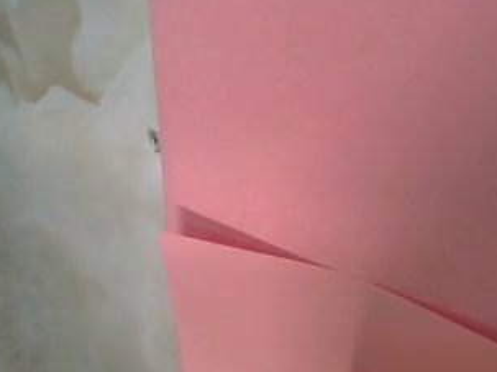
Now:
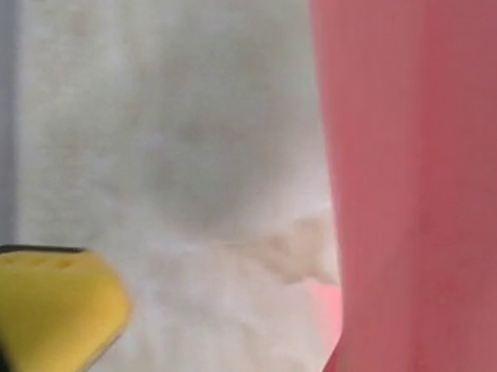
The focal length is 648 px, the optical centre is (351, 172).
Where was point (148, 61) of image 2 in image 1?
out of view
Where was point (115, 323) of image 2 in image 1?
moved
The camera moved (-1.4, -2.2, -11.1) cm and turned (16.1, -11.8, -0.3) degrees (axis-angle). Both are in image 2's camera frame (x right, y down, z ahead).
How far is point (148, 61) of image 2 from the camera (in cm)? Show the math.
Match in image 1: out of view, so can't triangulate
Depth ~ 38.1 cm
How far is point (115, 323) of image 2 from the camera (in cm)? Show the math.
Match in image 1: it moved, so can't triangulate
Depth ~ 20.5 cm
